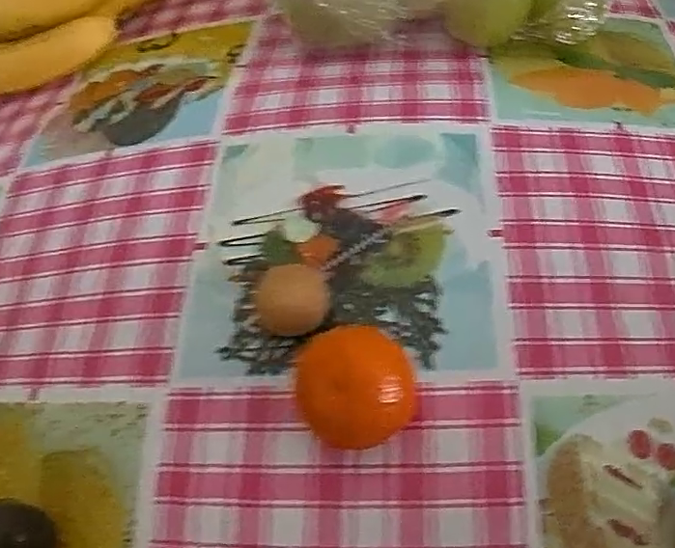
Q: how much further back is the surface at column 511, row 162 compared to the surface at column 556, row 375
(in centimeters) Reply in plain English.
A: Depth difference is 5.7 cm.
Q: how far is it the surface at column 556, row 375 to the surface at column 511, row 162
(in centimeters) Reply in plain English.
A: 10.0 cm
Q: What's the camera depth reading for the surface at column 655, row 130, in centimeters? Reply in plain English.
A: About 24.7 cm from the camera.
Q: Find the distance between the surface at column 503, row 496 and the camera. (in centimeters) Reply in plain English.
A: The depth is 16.8 cm.
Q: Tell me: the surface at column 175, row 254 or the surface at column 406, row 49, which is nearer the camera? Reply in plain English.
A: It looks like the surface at column 175, row 254 is nearer.
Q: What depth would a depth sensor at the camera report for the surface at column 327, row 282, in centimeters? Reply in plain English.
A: It's roughly 22.3 cm from the lens.
